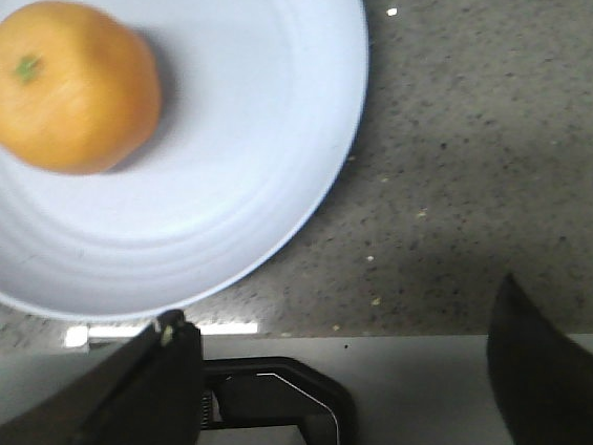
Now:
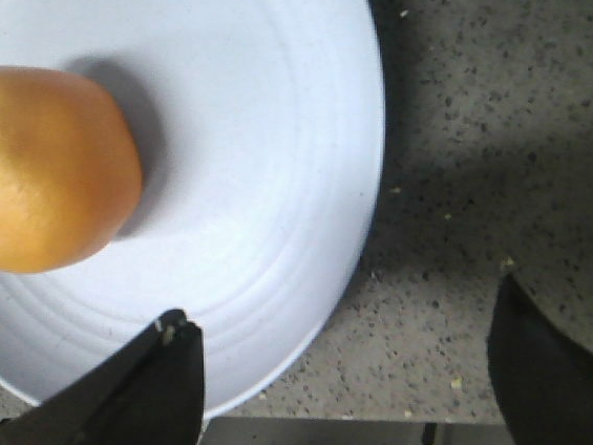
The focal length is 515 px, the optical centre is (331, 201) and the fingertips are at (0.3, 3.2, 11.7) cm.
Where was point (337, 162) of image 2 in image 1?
[316, 127]
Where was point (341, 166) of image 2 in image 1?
[319, 130]
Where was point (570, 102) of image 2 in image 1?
[469, 114]
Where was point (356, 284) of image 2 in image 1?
[310, 226]
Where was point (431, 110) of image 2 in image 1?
[382, 107]
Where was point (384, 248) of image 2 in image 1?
[336, 200]
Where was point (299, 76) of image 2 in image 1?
[296, 67]
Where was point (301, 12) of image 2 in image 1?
[306, 25]
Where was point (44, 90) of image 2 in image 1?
[115, 23]
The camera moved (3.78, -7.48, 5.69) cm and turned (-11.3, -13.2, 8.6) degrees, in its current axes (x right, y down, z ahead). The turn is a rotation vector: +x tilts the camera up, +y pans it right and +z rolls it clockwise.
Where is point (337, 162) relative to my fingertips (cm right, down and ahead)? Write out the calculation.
In image 1: (316, 127)
Lens distortion: small
With the camera's turn undone = (316, 127) rotated by (11.3, 13.2, -8.6) degrees = (418, 10)
Shift in y = 10 − 162 = -152 px
Pixels from centre = 10 − 201 = -191 px
Depth = (focal length × move down − pixels from centre × move ahead) / shift = (515 × (-7.48) − (-191) × 5.69) / (-152) = (-3852.2 − (-1086.79)) / (-152) = -2765.41 / (-152) = 18.2 cm
Right of the camera = (x − centre x) × depth / focal length = (337 − 331) × 18.2 / 515 = 0.2 cm
Down from the camera = (y − centre y) × depth / focal length = (162 − 201) × 18.2 / 515 = -1.4 cm
Offset = (right, down, depth) − fingertips = (0.2, -1.4, 18.2) − (0.3, 3.2, 11.7) = (-0.1, -4.6, 6.5) cm
Between the fingers? no
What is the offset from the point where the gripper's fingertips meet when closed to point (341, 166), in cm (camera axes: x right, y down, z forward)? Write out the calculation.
In image 1: (319, 130)
Lens distortion: small
With the camera's turn undone = (319, 130) rotated by (11.3, 13.2, -8.6) degrees = (422, 13)
Shift in y = 13 − 166 = -153 px
Pixels from centre = 13 − 201 = -188 px
Depth = (focal length × move down − pixels from centre × move ahead) / shift = (515 × (-7.48) − (-188) × 5.69) / (-153) = (-3852.2 − (-1069.72)) / (-153) = -2782.48 / (-153) = 18.2 cm
Right of the camera = (x − centre x) × depth / focal length = (341 − 331) × 18.2 / 515 = 0.4 cm
Down from the camera = (y − centre y) × depth / focal length = (166 − 201) × 18.2 / 515 = -1.2 cm
Offset = (right, down, depth) − fingertips = (0.4, -1.2, 18.2) − (0.3, 3.2, 11.7) = (0.1, -4.4, 6.5) cm
Between the fingers? no
